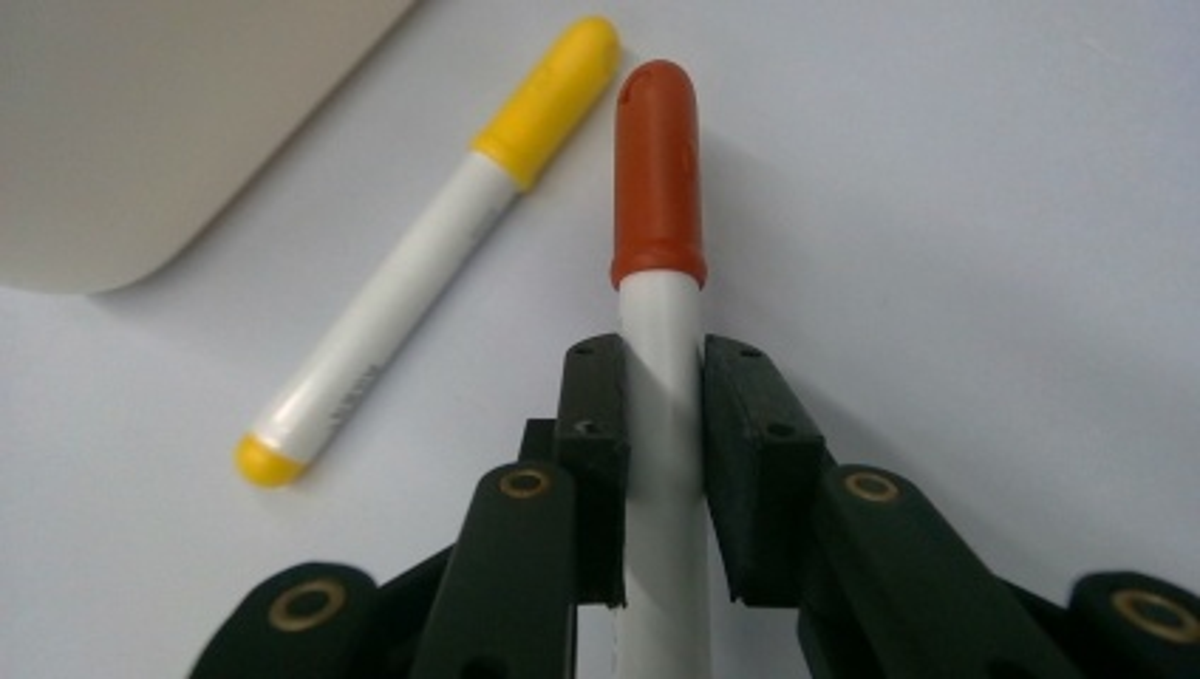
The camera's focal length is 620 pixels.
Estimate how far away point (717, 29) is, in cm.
16.1
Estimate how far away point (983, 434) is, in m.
0.123
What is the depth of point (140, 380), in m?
0.159
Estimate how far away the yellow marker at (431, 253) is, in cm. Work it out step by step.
True size ≈ 1.4 cm
Endpoints: (406, 234), (455, 272)
Apparent size = √((455 − 406)² + (272 − 234)²) = 62 px
Depth = focal length × true size ÷ apparent size = 620 × 1.4 ÷ 62 = 14.0 cm
